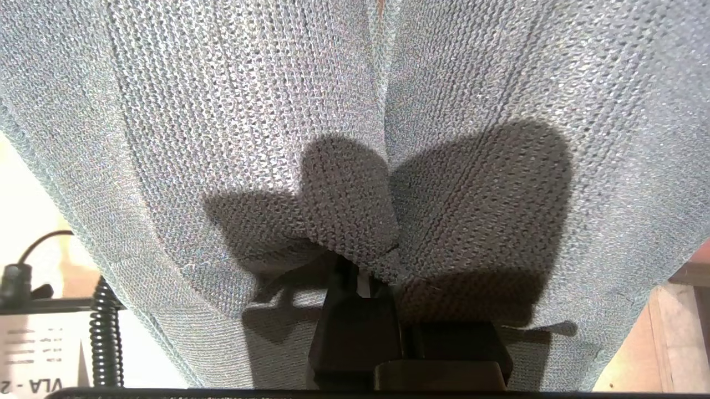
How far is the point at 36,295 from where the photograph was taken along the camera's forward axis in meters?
0.43

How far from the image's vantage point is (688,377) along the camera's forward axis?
56.2 centimetres

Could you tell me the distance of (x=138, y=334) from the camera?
0.35 metres

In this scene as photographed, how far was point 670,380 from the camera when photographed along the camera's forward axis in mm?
562

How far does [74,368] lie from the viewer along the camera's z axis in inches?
13.69

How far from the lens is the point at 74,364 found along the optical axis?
1.142ft

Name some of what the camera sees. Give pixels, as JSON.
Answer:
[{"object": "slippers", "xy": [277, 111]}]

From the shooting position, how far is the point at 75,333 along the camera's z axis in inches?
13.82

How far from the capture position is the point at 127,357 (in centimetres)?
34.9
